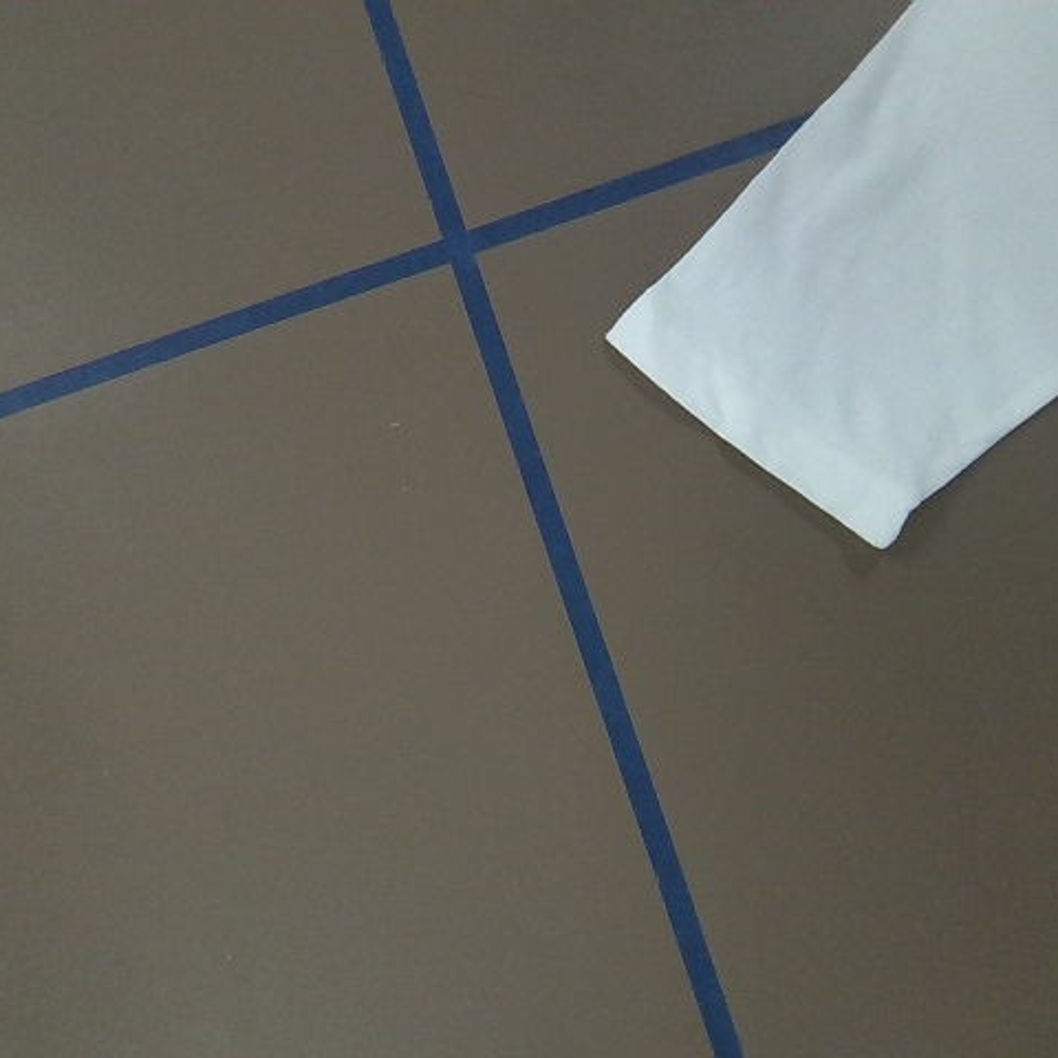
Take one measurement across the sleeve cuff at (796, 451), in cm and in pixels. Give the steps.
Real span ≈ 13.1 cm
Endpoints: (619, 321), (900, 527)
Span in the image = √((900 - 619)² + (527 - 321)²) = 348 px
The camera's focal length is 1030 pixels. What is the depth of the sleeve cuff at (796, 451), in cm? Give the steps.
Distance = focal length · real span / span in the image = 1030 · 13.1 / 348 = 38.8 cm
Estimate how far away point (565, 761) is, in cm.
38.4
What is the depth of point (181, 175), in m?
0.414
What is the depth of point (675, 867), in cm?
37.8
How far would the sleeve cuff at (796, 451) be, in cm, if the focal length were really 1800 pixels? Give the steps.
Distance = focal length · real span / span in the image = 1800 · 13.1 / 348 = 67.8 cm
